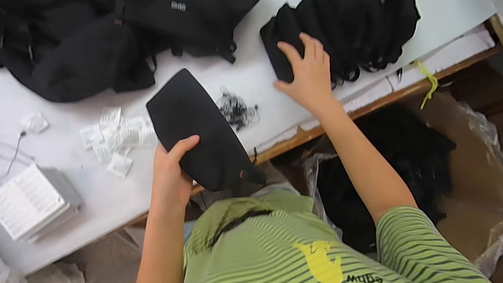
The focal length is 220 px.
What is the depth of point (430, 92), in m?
0.594
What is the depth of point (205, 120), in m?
0.325
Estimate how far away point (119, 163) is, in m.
0.458
